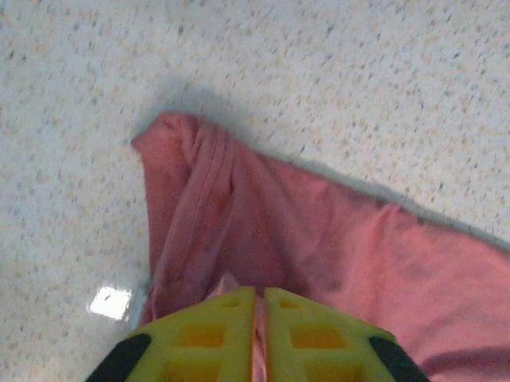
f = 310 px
The lateral shift required before the jaws line up with the pink cloth near [236, 212] is 1.5 centimetres left.
Only counting the approach direction, the pink cloth near [236, 212] is forward of the fingertip plane by 9.9 centimetres.
